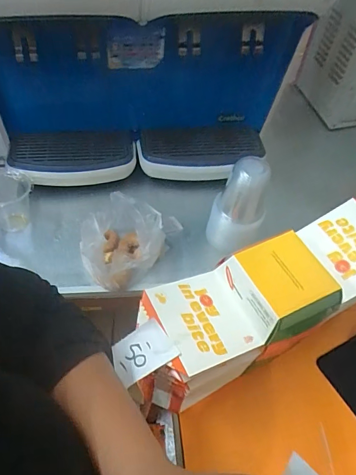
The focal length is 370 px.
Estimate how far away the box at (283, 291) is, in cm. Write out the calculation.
Edges: (270, 238), (309, 329)
Physical span: about 11.8 cm
Span in pixels = sqrt((309 - 270)^2 + (329 - 238)^2) = 99 px
Depth = focal length * physical span / span in pixels = 370 * 11.8 / 99 = 44.1 cm
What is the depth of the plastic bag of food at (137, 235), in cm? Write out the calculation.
Edges: (153, 207), (92, 281)
Physical span: about 16.6 cm
Span in pixels = sqrt((153 - 92)^2 + (281 - 207)^2) = 96 px
Depth = focal length * physical span / span in pixels = 370 * 16.6 / 96 = 64.0 cm
